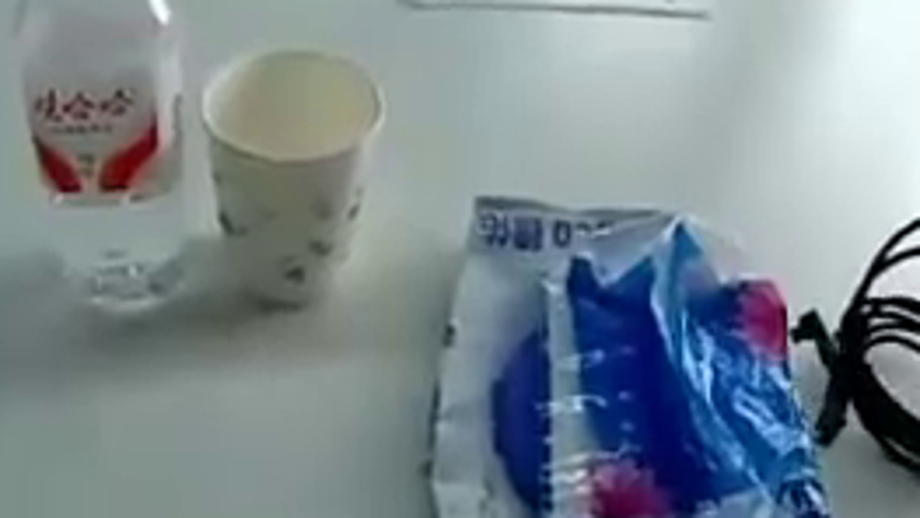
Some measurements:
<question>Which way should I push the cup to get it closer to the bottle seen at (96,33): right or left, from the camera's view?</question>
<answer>Left</answer>
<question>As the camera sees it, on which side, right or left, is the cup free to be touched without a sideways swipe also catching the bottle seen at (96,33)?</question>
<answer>Right</answer>
